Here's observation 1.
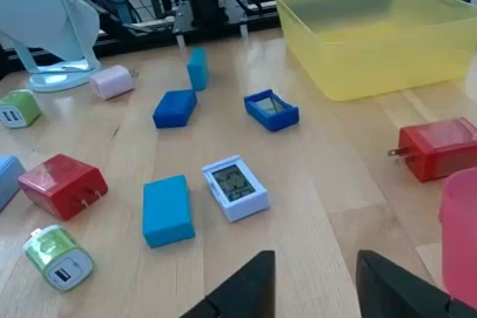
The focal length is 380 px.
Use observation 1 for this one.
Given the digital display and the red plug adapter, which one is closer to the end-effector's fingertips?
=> the digital display
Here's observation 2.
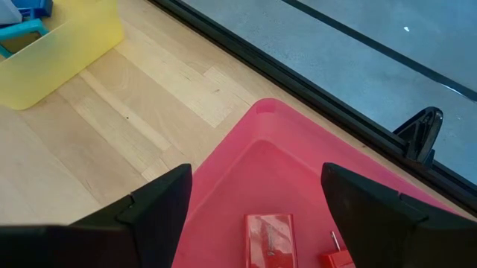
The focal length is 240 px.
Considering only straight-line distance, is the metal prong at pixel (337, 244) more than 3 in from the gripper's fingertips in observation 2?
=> yes
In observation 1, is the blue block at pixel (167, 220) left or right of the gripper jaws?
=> left
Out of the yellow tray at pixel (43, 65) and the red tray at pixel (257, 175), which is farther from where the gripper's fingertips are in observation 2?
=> the yellow tray
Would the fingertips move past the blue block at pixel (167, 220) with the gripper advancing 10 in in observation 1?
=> yes
